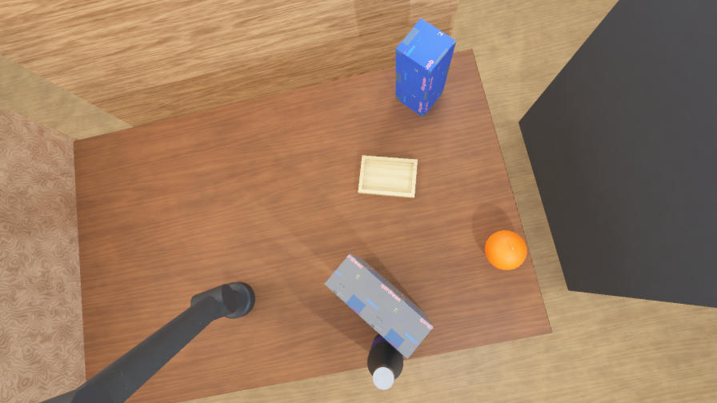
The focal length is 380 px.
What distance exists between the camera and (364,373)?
4.502 ft

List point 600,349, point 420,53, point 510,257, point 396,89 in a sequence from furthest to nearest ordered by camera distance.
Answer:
1. point 600,349
2. point 396,89
3. point 510,257
4. point 420,53

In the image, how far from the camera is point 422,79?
695 millimetres

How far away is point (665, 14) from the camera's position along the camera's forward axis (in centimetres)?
70.2

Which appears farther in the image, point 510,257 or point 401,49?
point 510,257

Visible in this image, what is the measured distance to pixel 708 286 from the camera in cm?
73.6

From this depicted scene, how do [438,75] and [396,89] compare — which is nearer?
[438,75]

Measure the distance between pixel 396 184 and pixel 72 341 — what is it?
75.7 centimetres

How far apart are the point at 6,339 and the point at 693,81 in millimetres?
1289

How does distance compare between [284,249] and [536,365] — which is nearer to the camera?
[284,249]

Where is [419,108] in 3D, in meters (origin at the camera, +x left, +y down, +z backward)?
(-0.130, -0.198, -0.816)

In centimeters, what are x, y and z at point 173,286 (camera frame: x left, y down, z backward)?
(40.3, 18.5, -83.4)

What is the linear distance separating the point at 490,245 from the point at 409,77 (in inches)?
13.97

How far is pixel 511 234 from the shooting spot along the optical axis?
72.7 centimetres

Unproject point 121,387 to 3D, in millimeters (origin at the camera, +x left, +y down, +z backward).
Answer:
(249, 195, -402)

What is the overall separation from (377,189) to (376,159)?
0.216 feet

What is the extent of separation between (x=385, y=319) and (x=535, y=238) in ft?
3.34

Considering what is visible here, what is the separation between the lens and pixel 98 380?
392 millimetres

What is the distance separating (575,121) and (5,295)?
1361mm

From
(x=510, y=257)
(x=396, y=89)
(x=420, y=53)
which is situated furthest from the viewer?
(x=396, y=89)

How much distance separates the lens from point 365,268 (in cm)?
59.5

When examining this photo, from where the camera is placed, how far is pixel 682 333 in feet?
4.25

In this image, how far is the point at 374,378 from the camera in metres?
0.54
